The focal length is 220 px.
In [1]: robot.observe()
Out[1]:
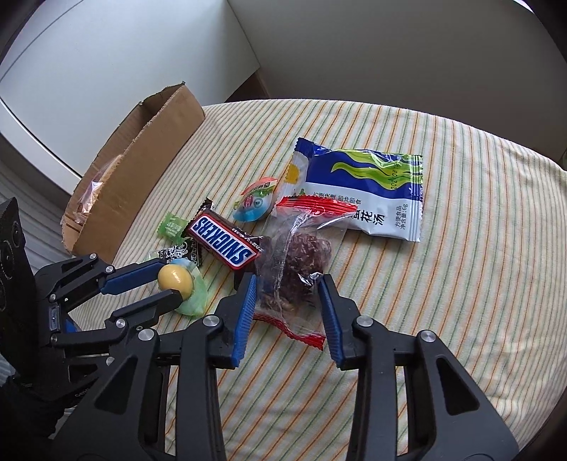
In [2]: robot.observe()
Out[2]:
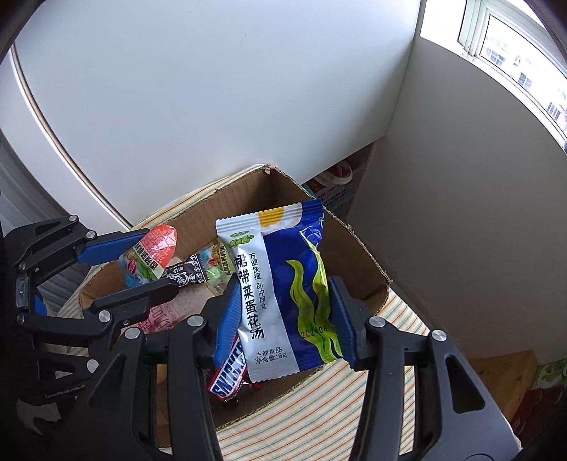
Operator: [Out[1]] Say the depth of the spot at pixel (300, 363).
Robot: 10.9 centimetres.
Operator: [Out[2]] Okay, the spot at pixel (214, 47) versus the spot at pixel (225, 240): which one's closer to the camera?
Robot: The spot at pixel (225, 240).
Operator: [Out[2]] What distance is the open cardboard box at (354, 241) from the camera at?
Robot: 16.7 centimetres.
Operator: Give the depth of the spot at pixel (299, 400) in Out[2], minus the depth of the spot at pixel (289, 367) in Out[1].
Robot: 4.3 centimetres.
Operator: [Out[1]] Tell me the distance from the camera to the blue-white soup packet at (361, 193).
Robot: 13.1 centimetres.
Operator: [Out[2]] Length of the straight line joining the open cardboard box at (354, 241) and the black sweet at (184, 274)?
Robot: 14.2 centimetres.
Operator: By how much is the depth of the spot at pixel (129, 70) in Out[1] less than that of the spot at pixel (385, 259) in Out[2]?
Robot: 56.4 centimetres.
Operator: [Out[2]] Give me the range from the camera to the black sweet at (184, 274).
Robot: 16.5 centimetres.
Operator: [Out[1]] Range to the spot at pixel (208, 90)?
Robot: 49.0 centimetres.
